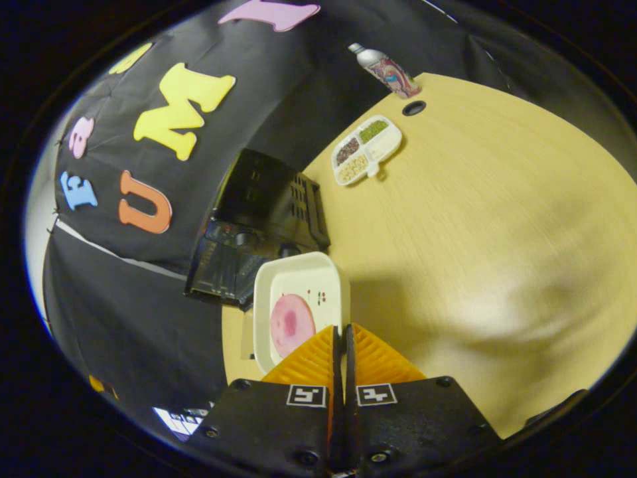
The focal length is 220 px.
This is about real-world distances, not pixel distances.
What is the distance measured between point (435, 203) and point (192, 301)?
95.5 cm

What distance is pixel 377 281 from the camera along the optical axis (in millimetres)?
256

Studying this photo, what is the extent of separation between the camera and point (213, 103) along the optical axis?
426 mm

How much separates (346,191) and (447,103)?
26.9cm

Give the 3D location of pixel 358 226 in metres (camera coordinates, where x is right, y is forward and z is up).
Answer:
(0.061, 0.317, 0.021)

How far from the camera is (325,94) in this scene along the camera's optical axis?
44.9 cm

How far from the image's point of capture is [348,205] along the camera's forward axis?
0.354 m

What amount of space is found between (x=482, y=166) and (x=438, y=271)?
0.508ft

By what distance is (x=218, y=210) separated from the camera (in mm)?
251

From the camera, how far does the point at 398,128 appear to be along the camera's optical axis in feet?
1.031

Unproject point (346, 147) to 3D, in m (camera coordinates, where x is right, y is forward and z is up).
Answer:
(0.054, 0.396, 0.214)

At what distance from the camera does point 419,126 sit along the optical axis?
0.277 meters

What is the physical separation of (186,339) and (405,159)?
1229mm

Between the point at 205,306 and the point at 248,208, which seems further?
the point at 205,306

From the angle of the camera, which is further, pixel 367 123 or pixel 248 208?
pixel 367 123

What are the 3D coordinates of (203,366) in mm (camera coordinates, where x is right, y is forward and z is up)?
(-726, 907, -850)

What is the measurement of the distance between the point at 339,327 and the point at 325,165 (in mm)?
430

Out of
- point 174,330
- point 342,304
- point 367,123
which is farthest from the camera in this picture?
point 174,330

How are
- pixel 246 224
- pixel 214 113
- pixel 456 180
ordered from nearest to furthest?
pixel 456 180, pixel 246 224, pixel 214 113

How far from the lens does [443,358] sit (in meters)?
0.150

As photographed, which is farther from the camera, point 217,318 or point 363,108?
point 217,318

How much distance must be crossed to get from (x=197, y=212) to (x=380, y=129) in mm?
725

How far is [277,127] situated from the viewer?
528 millimetres
